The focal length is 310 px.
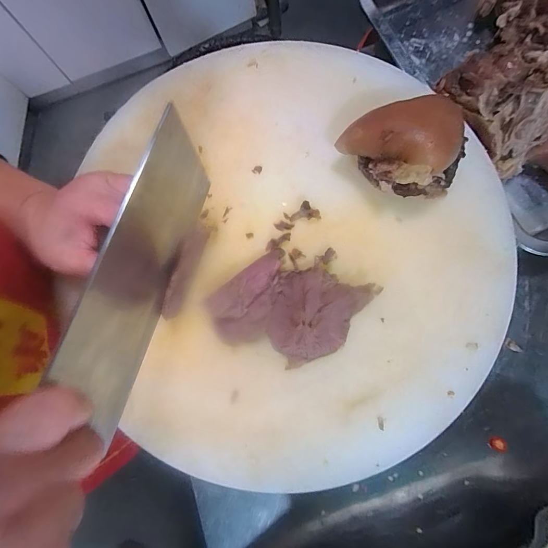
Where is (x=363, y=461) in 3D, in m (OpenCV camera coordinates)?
(0.065, 0.135, 0.224)

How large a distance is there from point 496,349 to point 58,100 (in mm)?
1739

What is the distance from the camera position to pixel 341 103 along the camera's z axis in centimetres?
27.8

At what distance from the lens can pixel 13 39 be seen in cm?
109.5

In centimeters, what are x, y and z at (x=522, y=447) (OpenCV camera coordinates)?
(23.2, 16.1, 28.9)

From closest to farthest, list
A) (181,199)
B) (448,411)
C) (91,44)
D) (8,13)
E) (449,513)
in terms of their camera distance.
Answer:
(181,199), (448,411), (449,513), (8,13), (91,44)

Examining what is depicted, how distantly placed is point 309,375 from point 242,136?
213mm

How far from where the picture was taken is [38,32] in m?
1.091

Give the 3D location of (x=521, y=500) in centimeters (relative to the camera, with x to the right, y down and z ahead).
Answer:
(22.2, 20.3, 27.7)

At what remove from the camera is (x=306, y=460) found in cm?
22.6

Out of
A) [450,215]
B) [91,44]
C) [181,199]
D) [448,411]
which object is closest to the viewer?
[181,199]

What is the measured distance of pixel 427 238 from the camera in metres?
0.252

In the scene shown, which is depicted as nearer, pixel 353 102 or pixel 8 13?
pixel 353 102

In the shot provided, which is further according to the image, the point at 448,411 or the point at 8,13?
the point at 8,13

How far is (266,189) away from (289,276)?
80mm

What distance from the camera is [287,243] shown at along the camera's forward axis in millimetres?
255

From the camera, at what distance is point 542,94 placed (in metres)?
0.264

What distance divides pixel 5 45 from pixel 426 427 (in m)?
1.664

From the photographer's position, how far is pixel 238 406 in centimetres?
23.6

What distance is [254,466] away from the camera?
228 mm

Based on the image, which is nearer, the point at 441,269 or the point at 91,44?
the point at 441,269

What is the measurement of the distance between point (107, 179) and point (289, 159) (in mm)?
147

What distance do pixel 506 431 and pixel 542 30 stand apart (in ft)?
1.323
